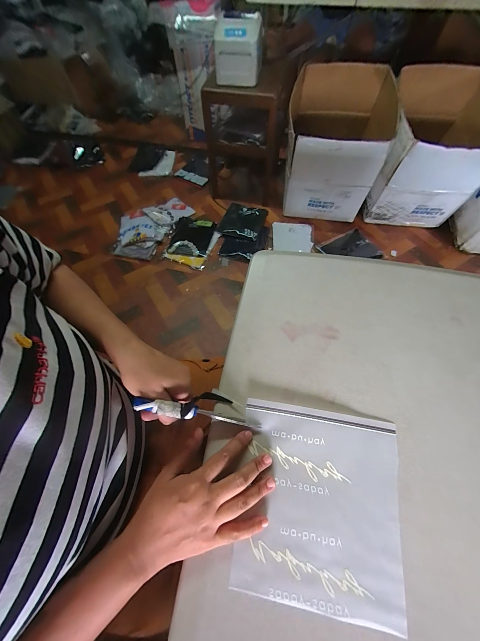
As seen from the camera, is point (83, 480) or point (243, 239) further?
point (243, 239)

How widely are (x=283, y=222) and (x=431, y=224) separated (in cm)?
80.3

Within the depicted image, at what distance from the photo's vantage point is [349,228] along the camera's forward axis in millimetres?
1334

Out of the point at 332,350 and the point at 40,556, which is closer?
the point at 40,556

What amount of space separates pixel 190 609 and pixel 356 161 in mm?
1389

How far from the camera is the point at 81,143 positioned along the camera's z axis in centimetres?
149.3

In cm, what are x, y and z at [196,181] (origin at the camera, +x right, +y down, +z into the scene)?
(-27.1, -87.2, 150.6)

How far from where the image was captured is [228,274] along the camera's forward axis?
1.215 m

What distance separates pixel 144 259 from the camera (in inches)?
48.98

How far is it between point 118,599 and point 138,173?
1.834 meters

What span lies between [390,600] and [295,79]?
1.835m

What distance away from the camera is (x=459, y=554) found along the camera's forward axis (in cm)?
26.0

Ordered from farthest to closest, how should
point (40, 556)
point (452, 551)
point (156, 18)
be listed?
point (156, 18) → point (452, 551) → point (40, 556)

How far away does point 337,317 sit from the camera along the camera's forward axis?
39.1 cm

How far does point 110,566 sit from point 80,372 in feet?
0.633

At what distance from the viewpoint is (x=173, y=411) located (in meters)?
0.282

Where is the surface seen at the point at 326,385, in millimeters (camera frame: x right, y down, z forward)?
(127, 95, 350)

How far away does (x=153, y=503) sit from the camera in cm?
26.7

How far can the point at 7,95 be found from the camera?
138.1 cm

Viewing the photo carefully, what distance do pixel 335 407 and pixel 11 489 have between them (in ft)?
1.113

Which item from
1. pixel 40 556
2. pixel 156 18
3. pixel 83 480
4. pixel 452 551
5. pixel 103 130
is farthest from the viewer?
pixel 103 130

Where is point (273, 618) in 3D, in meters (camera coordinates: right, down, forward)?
(0.035, 0.305, 0.246)

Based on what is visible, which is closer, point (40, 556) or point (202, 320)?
point (40, 556)
